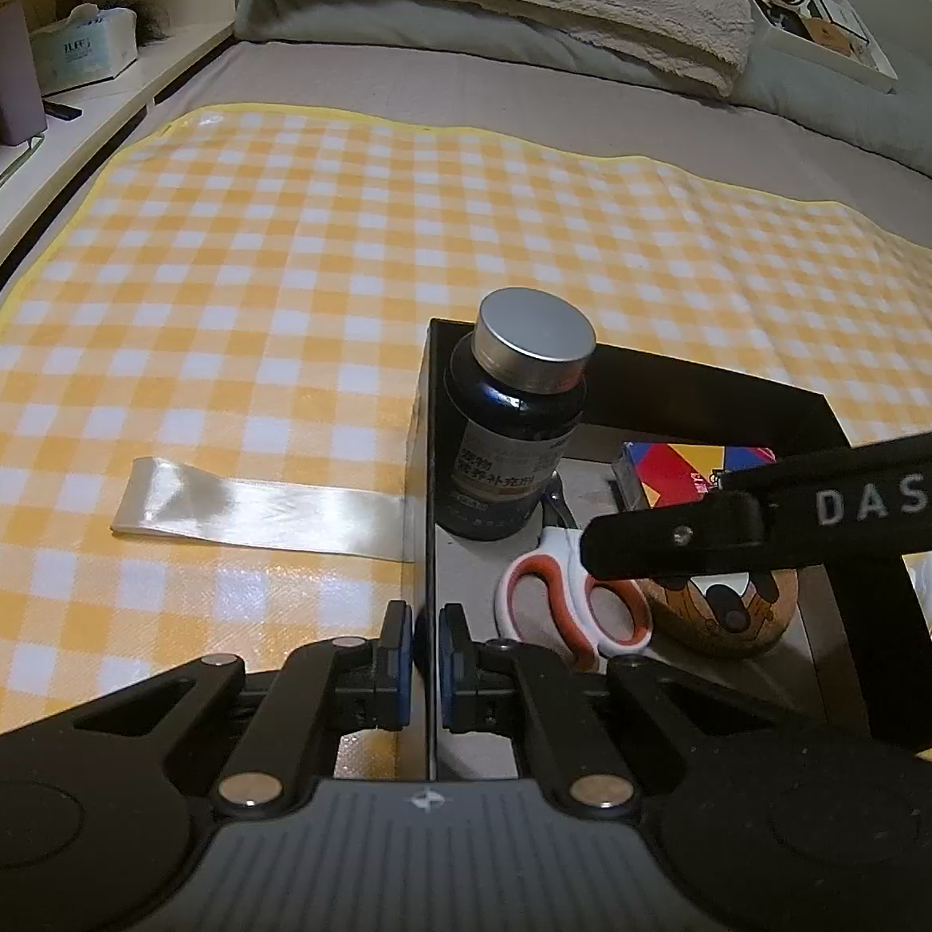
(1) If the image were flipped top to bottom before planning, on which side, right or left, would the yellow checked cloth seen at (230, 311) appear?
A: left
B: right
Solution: A
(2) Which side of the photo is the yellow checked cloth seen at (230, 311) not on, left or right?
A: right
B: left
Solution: A
